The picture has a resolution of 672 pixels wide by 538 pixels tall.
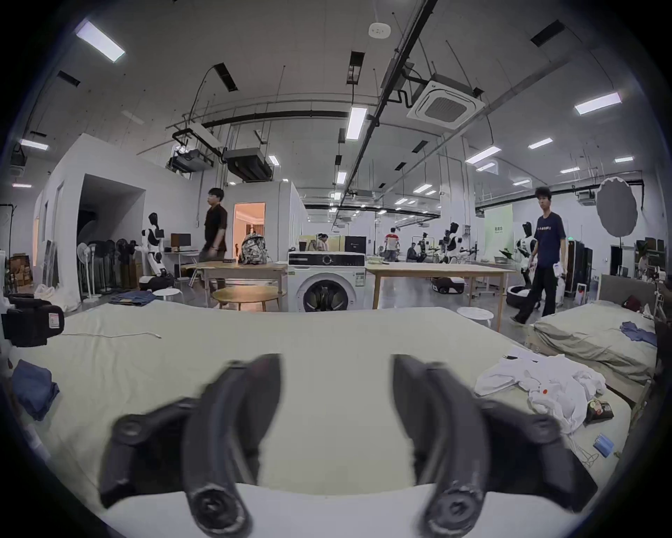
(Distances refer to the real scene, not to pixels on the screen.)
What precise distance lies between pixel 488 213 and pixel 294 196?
625.1cm

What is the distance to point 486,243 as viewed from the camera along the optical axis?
4.229 metres

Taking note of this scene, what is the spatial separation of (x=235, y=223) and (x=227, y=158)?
2330 mm

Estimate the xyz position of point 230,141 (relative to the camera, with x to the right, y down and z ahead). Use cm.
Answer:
(-352.5, -424.8, 515.0)

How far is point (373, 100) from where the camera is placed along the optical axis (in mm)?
3449

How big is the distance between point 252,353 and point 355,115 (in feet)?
13.202

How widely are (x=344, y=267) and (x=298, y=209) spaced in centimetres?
670.0

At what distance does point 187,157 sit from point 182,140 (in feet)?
1.769

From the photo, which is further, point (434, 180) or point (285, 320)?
point (434, 180)

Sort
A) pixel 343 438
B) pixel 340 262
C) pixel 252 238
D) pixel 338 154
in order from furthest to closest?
pixel 338 154 → pixel 252 238 → pixel 340 262 → pixel 343 438

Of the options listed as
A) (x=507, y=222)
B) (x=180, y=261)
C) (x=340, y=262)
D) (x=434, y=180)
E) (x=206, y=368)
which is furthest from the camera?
(x=434, y=180)

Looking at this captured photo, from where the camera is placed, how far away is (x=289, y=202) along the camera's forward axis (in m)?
6.207

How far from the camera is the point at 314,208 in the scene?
27.313 ft

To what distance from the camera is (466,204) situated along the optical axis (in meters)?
5.603

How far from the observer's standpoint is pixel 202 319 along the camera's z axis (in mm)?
753

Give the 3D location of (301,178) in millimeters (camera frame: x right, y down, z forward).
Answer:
(-1587, -4200, 8548)

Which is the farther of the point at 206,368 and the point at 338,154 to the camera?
the point at 338,154

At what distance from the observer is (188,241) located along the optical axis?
468.4 cm

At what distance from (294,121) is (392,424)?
740.2cm

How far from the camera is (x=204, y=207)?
514.0 centimetres

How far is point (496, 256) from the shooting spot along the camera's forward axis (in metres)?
3.735

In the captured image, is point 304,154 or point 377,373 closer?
point 377,373

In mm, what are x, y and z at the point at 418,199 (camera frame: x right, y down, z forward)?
(3695, -3116, 8146)
